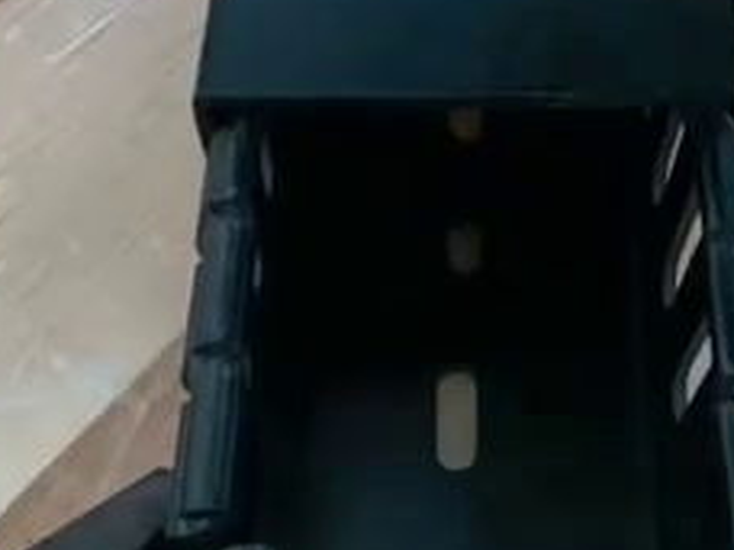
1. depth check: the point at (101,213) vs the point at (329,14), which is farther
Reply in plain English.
Comparing the point at (329,14) and the point at (101,213), the more distant object is the point at (101,213).
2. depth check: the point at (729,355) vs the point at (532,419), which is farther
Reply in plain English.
Comparing the point at (532,419) and the point at (729,355), the more distant object is the point at (532,419).
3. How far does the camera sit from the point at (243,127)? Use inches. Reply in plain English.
The camera is separated from the point at (243,127) by 3.7 in.
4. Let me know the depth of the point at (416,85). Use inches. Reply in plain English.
From the viewpoint of this photo, the point at (416,85) is 3.7 in away.
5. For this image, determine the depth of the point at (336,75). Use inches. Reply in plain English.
The depth of the point at (336,75) is 3.7 in.
